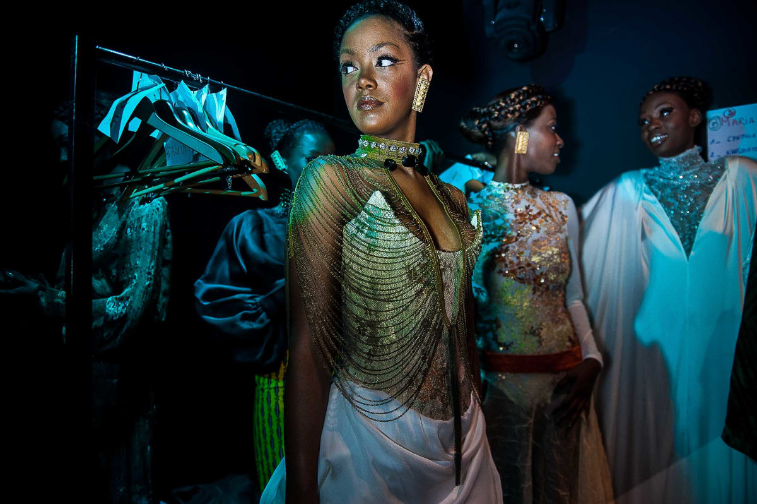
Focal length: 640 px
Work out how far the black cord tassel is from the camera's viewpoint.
1.21 meters
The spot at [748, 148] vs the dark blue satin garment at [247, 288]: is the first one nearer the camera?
No
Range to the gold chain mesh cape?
1.17 meters
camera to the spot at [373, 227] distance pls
1.17 meters
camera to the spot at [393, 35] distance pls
1.24 meters
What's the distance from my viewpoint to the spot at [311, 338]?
1.10 meters
